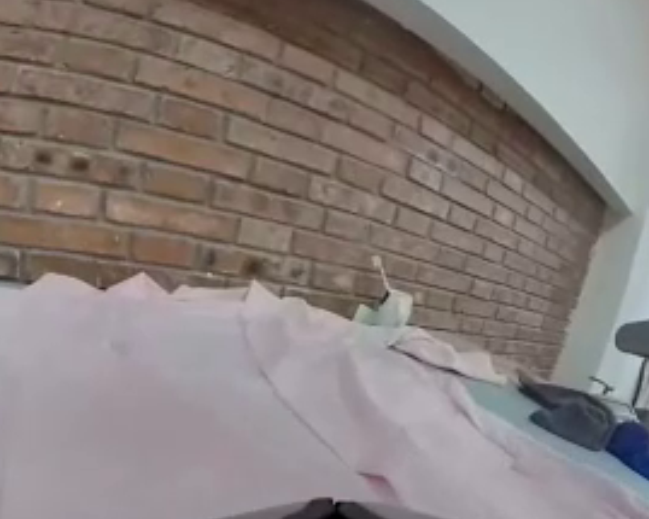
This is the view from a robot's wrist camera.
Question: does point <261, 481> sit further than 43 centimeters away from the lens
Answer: no

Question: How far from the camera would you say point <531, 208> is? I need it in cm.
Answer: Estimated at 116.1 centimeters.

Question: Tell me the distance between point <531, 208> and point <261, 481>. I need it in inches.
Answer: It's about 49.3 inches.

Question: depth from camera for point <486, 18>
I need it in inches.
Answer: Around 28.7 inches.

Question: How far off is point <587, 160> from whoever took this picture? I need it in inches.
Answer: Point <587, 160> sits about 41.9 inches away.

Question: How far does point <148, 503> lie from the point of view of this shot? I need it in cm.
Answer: Around 16.5 centimeters.

